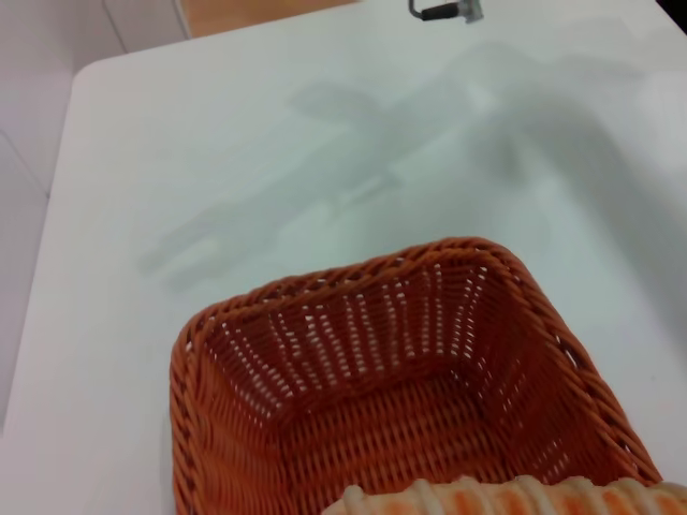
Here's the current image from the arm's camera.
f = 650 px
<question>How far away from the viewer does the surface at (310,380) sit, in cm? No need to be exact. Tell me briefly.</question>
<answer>The estimated depth of the surface at (310,380) from the camera is 41 cm.</answer>
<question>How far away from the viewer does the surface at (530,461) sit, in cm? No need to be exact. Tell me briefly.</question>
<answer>The estimated depth of the surface at (530,461) from the camera is 36 cm.</answer>
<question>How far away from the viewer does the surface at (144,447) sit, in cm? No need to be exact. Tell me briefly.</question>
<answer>The estimated depth of the surface at (144,447) from the camera is 41 cm.</answer>
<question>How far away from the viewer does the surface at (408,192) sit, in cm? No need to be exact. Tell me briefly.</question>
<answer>The estimated depth of the surface at (408,192) from the camera is 53 cm.</answer>
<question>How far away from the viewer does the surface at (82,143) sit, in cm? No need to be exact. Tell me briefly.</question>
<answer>The estimated depth of the surface at (82,143) from the camera is 63 cm.</answer>
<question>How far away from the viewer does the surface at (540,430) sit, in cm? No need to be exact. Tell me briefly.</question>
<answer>The estimated depth of the surface at (540,430) from the camera is 35 cm.</answer>
